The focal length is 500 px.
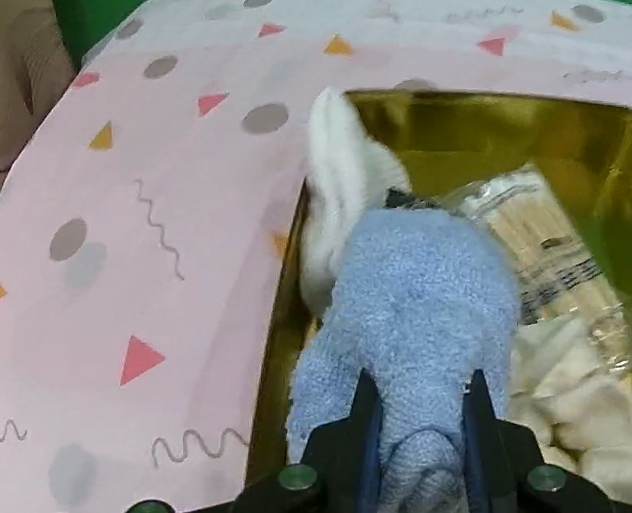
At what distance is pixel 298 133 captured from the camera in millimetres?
310

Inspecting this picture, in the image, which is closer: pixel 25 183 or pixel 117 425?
pixel 117 425

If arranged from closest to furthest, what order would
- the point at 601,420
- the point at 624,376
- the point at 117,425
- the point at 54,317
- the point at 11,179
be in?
the point at 601,420, the point at 624,376, the point at 117,425, the point at 54,317, the point at 11,179

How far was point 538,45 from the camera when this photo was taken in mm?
337

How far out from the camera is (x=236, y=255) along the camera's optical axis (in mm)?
263

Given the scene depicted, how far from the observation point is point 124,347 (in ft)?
0.798

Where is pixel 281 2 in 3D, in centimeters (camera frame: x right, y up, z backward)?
(-4.2, 23.8, -42.5)

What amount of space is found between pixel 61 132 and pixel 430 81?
0.300 m

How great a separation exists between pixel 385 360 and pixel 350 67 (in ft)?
0.942

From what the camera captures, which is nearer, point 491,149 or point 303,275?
point 303,275

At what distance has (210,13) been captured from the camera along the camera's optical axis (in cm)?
43.7

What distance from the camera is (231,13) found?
0.429 m

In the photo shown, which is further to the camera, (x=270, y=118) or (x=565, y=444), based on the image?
(x=270, y=118)

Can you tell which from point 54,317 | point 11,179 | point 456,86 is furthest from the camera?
point 11,179

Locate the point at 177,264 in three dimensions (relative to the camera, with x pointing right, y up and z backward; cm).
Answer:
(-7.7, -0.5, -26.6)

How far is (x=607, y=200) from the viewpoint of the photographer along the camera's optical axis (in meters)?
0.244

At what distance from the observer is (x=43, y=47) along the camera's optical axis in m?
0.487

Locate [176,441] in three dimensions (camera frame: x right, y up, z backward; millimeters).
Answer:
(-67, -83, -211)

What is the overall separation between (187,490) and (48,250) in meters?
0.186

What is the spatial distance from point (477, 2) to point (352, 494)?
431 millimetres

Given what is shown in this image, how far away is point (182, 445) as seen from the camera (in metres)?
0.209

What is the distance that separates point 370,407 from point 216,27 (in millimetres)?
412

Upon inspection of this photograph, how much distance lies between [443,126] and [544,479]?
223mm
